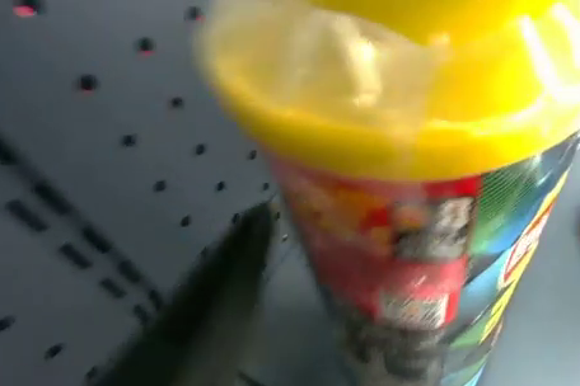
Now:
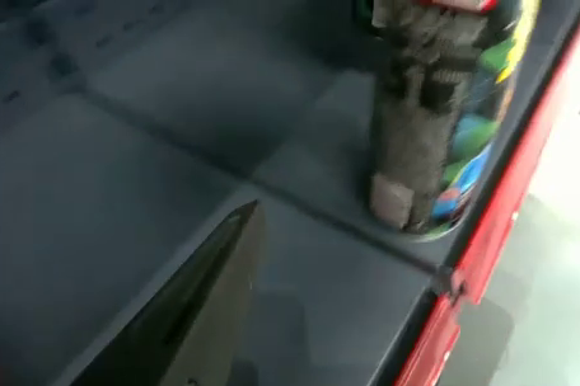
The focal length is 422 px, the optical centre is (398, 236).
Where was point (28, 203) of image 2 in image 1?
out of view
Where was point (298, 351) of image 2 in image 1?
out of view
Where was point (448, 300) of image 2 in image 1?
out of view
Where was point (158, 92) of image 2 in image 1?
[302, 358]
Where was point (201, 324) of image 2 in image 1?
on the gripper
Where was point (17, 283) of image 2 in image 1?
out of view
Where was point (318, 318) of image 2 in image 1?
out of view
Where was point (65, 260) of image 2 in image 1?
out of view
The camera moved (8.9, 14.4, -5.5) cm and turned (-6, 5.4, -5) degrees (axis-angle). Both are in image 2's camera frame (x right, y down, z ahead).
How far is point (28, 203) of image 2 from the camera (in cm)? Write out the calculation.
Match in image 1: out of view, so can't triangulate
Estimated depth: about 24.8 cm
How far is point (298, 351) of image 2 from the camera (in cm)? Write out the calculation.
Match in image 1: out of view, so can't triangulate
Estimated depth: about 21.8 cm
